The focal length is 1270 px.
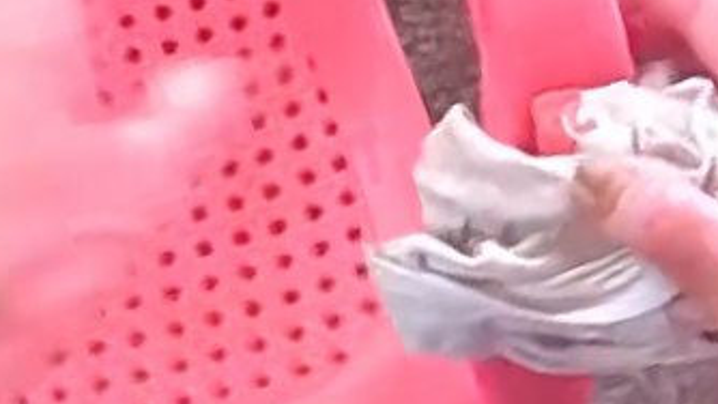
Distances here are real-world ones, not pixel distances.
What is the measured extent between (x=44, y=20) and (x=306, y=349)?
0.22 metres

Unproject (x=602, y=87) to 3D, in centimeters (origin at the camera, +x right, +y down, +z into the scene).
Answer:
(6.4, -3.0, 33.4)

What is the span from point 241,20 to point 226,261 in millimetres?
110

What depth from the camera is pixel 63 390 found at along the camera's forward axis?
509 millimetres

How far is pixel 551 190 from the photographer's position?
32.3 centimetres

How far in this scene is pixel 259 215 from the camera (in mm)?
525

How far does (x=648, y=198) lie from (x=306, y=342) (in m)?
0.21

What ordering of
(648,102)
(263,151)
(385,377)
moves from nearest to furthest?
1. (648,102)
2. (385,377)
3. (263,151)

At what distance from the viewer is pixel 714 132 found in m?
0.32

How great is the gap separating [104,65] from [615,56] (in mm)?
291

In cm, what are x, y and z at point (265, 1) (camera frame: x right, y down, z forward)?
(-4.0, -8.6, 55.8)

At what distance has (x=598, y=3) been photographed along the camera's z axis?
0.33m

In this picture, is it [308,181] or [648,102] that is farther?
[308,181]

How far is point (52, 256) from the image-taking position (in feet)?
0.90

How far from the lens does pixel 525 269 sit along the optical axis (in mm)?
330

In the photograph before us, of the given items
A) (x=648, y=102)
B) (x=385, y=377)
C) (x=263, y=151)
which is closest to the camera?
(x=648, y=102)

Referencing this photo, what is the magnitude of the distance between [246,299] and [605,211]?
0.735ft

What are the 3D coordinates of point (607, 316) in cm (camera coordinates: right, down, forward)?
(6.6, 3.0, 33.2)

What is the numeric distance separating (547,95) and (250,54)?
0.24m

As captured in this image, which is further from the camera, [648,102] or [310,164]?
[310,164]

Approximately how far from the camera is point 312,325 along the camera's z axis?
1.614ft

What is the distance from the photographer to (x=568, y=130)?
329 mm
